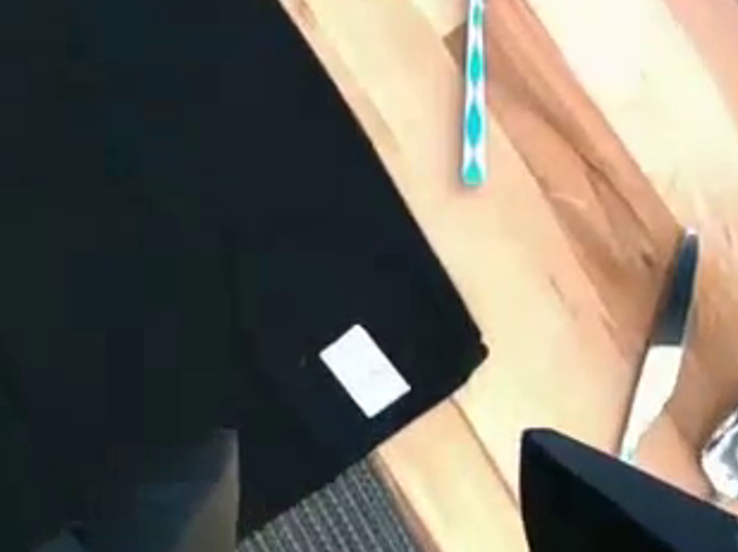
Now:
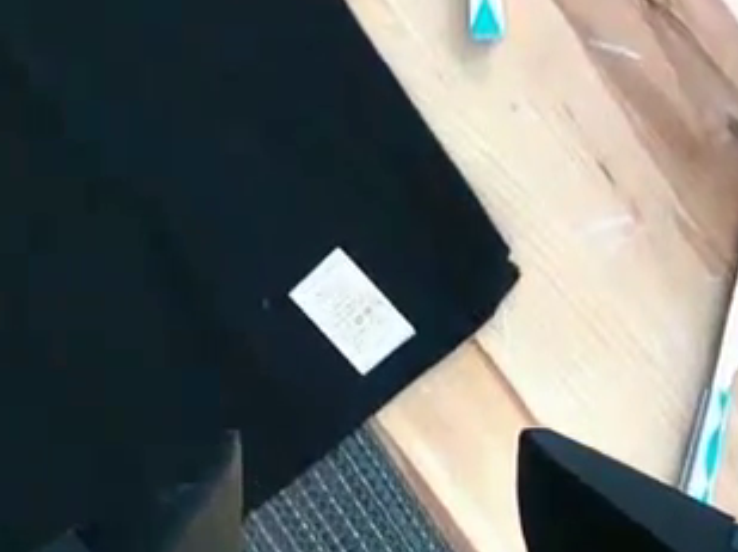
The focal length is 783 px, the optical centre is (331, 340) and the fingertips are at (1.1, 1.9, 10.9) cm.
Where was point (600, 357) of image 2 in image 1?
[543, 416]
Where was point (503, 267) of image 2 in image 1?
[476, 346]
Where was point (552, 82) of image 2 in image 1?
[518, 217]
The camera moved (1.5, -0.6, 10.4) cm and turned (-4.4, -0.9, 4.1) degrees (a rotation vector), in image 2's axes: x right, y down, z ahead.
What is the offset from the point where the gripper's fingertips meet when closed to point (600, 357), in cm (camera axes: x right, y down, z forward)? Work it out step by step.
In image 1: (543, 416)
Lens distortion: small
With the camera's turn undone = (543, 416) rotated by (4.4, 0.9, -4.1) degrees = (558, 340)
Disparity in x = 558 - 600 = -42 px
Pixels from centre = 558 - 331 = 227 px
Depth = (focal length × move right - pixels from centre × move ahead) / disparity = (783 × 1.5 - 227 × 10.4) / (-42) = (1174.5 - 2360.8) / (-42) = -1186.3 / (-42) = 28.2 cm
Right of the camera = (x - centre x) × depth / focal length = (600 - 331) × 28.2 / 783 = 9.7 cm
Down from the camera = (y - centre y) × depth / focal length = (357 - 340) × 28.2 / 783 = 0.6 cm
From the fingertips = (right, down, depth) - fingertips = (9.7, 0.6, 28.2) - (1.1, 1.9, 10.9) = (8.6, -1.3, 17.3) cm
Between the fingers? no
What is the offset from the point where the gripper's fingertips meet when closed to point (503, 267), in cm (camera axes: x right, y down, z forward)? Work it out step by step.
In image 1: (476, 346)
Lens distortion: small
With the camera's turn undone = (476, 346) rotated by (4.4, 0.9, -4.1) degrees = (487, 275)
Disparity in x = 487 - 503 = -16 px
Pixels from centre = 487 - 331 = 156 px
Depth = (focal length × move right - pixels from centre × move ahead) / disparity = (783 × 1.5 - 156 × 10.4) / (-16) = (1174.5 - 1622.4) / (-16) = -447.9 / (-16) = 28.0 cm
Right of the camera = (x - centre x) × depth / focal length = (503 - 331) × 28.0 / 783 = 6.2 cm
Down from the camera = (y - centre y) × depth / focal length = (267 - 340) × 28.0 / 783 = -2.6 cm
From the fingertips = (right, down, depth) - fingertips = (6.2, -2.6, 28.0) - (1.1, 1.9, 10.9) = (5.1, -4.5, 17.1) cm
Between the fingers? no
